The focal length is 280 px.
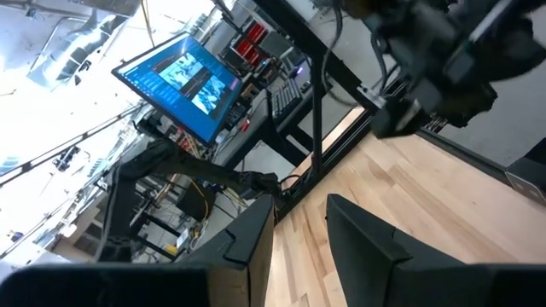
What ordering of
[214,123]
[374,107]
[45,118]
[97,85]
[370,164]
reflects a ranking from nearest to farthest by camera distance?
[370,164] → [374,107] → [214,123] → [45,118] → [97,85]

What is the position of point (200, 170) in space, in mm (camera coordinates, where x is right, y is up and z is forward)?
(-181, -35, 663)

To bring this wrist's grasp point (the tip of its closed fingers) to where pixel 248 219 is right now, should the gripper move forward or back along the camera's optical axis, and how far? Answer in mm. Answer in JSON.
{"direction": "back", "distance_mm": 28}

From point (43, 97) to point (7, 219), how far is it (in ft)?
6.18

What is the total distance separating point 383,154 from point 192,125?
717 millimetres

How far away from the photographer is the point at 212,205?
5078 millimetres

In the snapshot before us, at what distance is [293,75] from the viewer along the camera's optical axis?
1.58 m

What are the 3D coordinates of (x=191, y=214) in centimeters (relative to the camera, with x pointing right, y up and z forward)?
(-148.7, -103.0, 487.5)

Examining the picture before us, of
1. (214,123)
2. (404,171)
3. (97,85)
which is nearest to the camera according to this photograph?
(404,171)

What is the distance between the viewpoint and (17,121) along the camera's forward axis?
3421mm

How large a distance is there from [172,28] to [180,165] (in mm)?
4557

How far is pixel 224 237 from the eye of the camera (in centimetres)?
6.9

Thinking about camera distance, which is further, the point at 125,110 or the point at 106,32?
the point at 125,110

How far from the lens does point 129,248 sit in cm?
48.5

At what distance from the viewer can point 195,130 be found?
1048mm

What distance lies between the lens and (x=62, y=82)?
3.63 metres

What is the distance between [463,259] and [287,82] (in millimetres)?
1334

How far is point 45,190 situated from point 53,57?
6.842 ft

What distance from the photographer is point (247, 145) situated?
1.23 meters

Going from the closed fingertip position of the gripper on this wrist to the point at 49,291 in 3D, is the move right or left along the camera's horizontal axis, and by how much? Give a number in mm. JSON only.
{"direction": "left", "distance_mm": 39}

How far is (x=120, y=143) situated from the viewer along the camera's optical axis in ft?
15.65

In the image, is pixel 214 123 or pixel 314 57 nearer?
pixel 314 57

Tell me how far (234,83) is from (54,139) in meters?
3.82

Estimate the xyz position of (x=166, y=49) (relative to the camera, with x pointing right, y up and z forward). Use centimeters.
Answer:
(-49.9, 48.8, 125.8)

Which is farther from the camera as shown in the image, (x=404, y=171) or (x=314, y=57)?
(x=314, y=57)

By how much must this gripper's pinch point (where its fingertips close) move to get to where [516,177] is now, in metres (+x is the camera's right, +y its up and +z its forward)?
(0.258, -0.005, 0.194)

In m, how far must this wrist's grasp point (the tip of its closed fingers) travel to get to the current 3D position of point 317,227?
0.55
